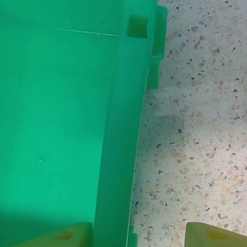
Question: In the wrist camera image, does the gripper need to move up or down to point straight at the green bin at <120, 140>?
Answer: up

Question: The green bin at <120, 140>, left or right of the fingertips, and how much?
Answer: 0.5 centimetres left

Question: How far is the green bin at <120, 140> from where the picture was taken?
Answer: 7.2 centimetres

